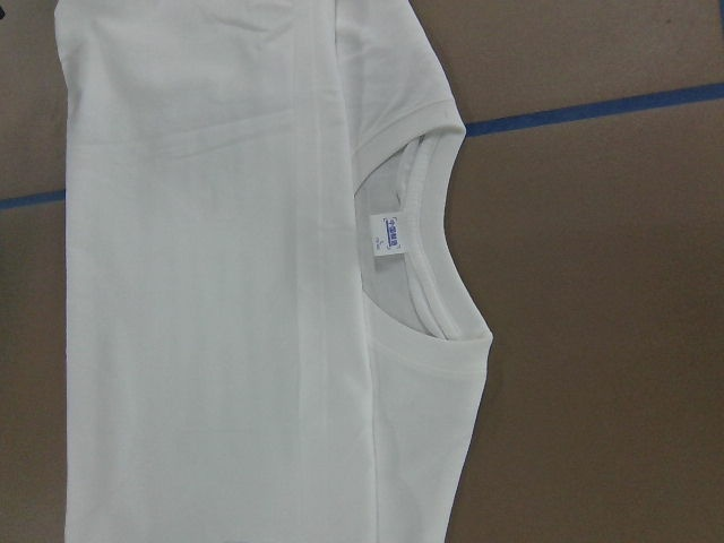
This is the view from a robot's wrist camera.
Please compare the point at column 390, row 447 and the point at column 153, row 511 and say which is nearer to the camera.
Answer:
That's the point at column 390, row 447.
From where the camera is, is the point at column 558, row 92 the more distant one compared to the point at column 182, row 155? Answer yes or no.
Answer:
no
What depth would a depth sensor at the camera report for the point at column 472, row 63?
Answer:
Depth: 37.7cm.
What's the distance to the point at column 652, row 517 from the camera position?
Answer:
30.6cm, roughly.
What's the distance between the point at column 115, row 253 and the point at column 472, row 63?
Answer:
Best guess: 33.5cm.
